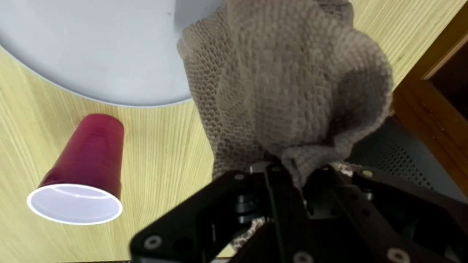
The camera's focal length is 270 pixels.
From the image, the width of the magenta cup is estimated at 8.6 cm.
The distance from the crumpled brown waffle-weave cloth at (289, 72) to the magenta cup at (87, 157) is 26.2 cm.
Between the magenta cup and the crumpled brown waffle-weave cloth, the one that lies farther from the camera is the magenta cup.
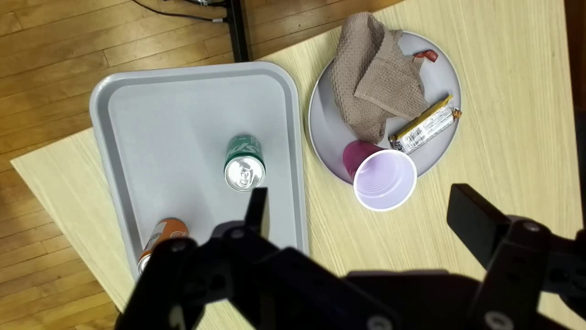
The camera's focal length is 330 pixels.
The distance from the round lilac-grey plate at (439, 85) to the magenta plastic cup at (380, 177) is 18.4 cm.
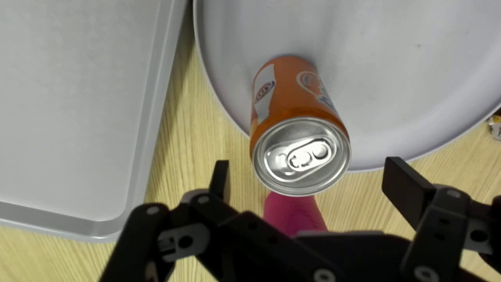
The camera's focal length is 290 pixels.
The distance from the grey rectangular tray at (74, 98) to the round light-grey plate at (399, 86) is 28.0 cm.
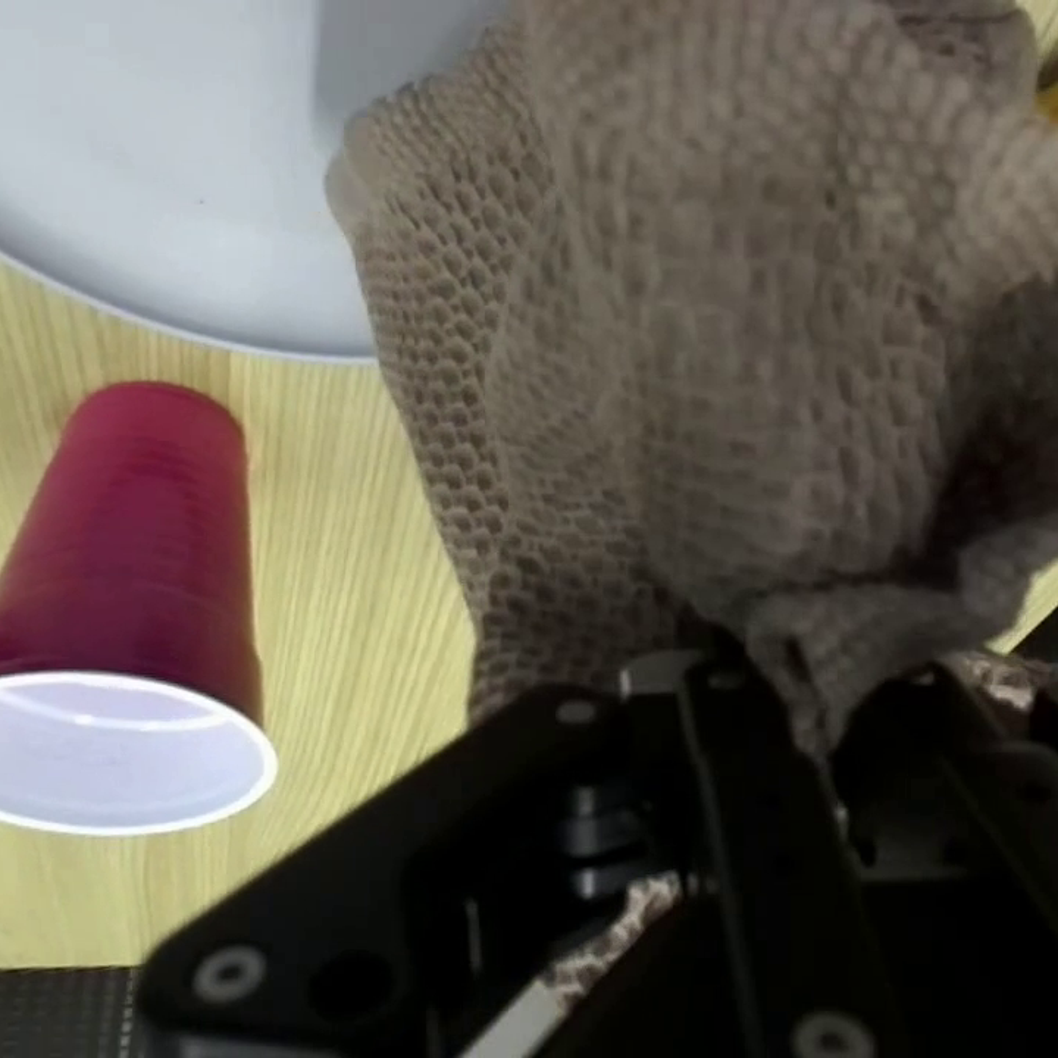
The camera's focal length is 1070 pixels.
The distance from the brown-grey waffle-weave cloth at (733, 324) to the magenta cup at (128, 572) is 21.1 cm.
